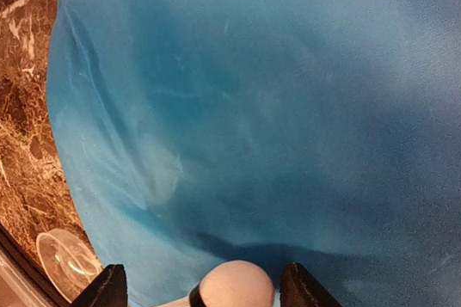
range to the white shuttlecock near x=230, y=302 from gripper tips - 0.7 inches
